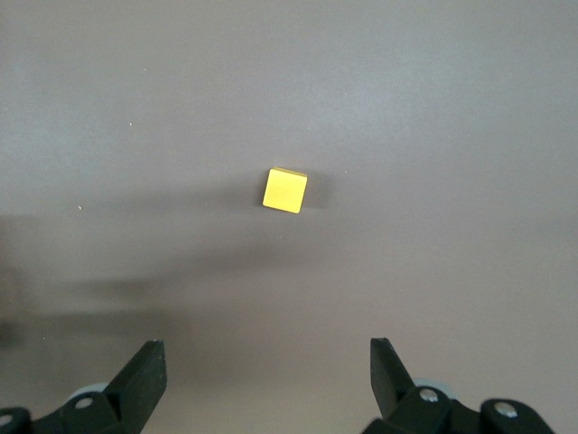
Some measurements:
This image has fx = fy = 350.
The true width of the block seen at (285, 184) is 5cm.
